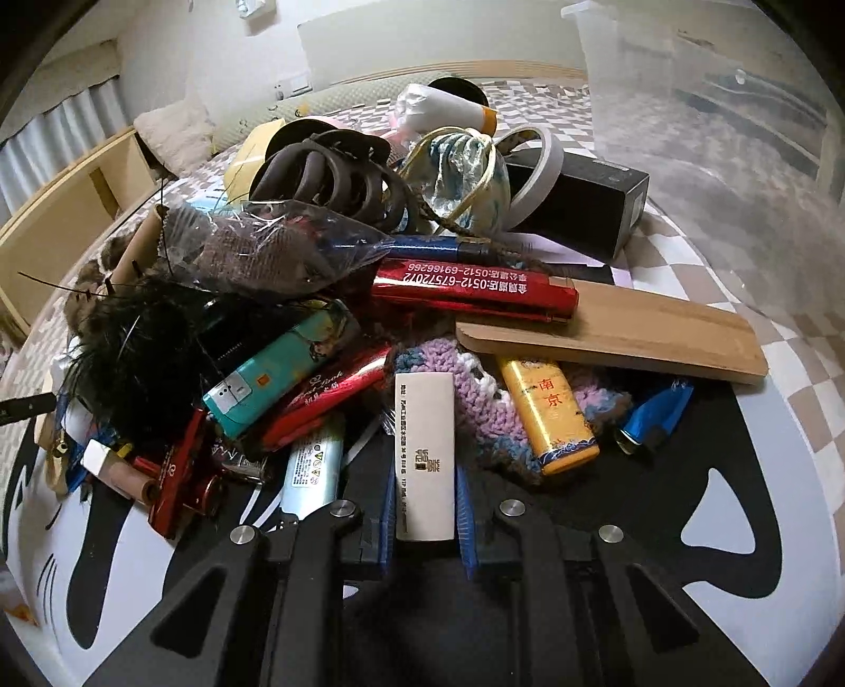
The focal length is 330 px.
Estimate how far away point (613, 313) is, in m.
0.12
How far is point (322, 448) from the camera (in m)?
0.12
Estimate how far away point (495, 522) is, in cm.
7.6
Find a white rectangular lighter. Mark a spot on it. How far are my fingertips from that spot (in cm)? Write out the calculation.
Where the fingertips would meet: pixel (429, 453), depth ≈ 12.9 cm
White rectangular lighter: pixel (423, 395), depth ≈ 10.3 cm
Forward = object depth - fingertip depth = 10.3 - 12.9 = -2.6 cm
Right of the fingertips ≈ -0.2 cm
Down from the fingertips ≈ -2.7 cm
Distance = sqrt(forward^2 + right^2 + down^2) = sqrt((-2.6)^2 + (-0.2)^2 + (-2.7)^2) = 3.8 cm
